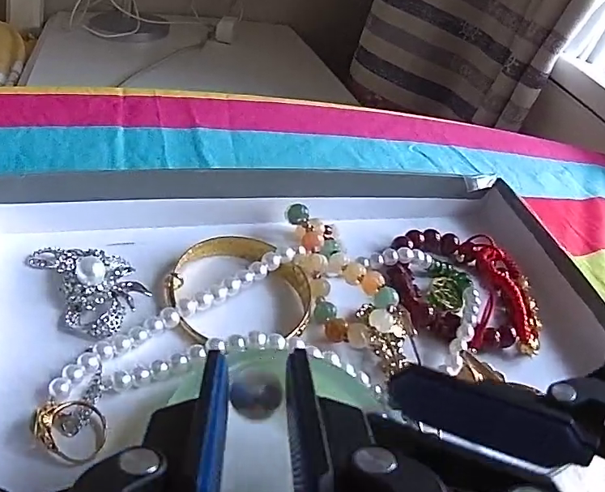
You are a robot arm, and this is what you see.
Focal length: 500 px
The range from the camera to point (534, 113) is 0.655 metres.
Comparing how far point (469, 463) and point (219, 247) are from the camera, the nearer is point (469, 463).
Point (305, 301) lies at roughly 0.207 metres from the camera.
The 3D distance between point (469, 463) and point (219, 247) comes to 0.146 metres.
